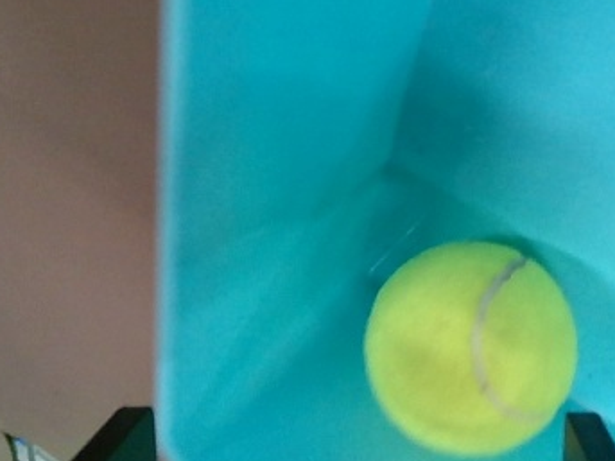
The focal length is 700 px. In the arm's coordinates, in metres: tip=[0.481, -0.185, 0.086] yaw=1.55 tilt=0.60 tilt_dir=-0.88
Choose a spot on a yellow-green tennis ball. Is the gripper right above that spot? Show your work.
Yellow-green tennis ball: at (472, 341)
Going straight down, the gripper lands at: (442, 318)
Offset right in the image ≈ 0.009 m
Offset up in the image ≈ -0.005 m
Image right, in the arm's axes = (cos(yaw), sin(yaw)) = (cos(1.55), sin(1.55)) = (0.021, 1.000)
Image up, in the arm's axes = (-sin(yaw), cos(yaw)) = (-1.000, 0.021)
Move = offset right * image right + offset up * image up = 0.009 * (0.021, 1.000) + (-0.005) * (-1.000, 0.021) = (0.005, 0.009) m
New position = tip + move = (0.481, -0.185) + (0.005, 0.009) = (0.486, -0.176) m
Length of the move = sqrt(0.005^2 + 0.009^2) = 0.010 m
Lined up (within 0.02 m)? 0.010 < 0.02, so yes
